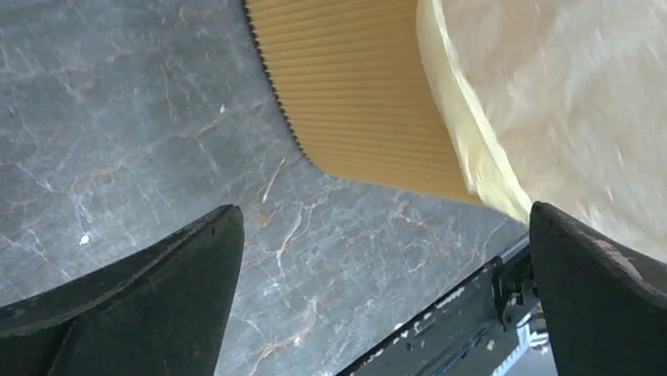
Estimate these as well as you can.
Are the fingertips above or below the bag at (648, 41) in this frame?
below
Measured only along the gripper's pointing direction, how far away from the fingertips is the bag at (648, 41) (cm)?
6.5 cm
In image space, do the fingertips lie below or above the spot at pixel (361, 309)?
above
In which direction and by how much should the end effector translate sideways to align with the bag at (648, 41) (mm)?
96 mm to the right
